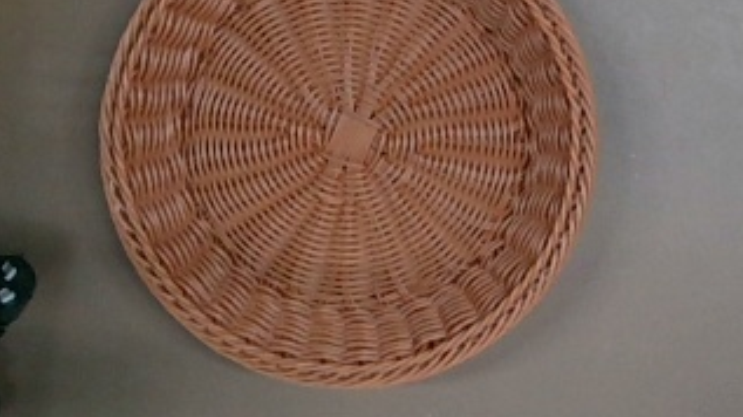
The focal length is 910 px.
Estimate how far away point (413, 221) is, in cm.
57.7
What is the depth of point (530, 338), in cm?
59.7
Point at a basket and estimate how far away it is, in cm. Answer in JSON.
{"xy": [350, 146], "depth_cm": 57.2}
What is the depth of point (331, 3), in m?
0.569
